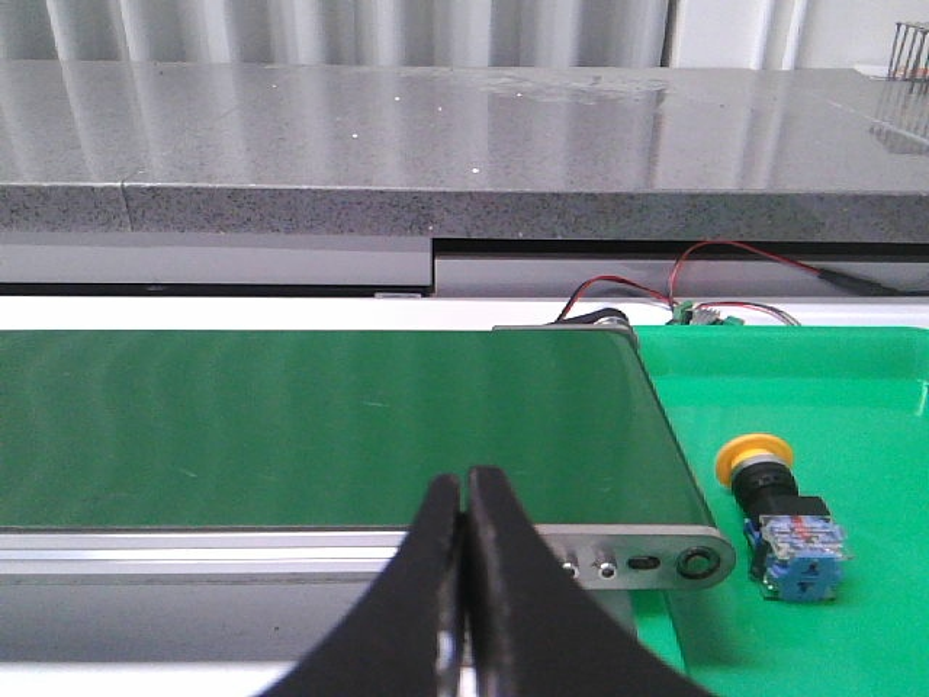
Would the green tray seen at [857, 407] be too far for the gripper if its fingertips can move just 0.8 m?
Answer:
no
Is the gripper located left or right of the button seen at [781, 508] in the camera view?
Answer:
left
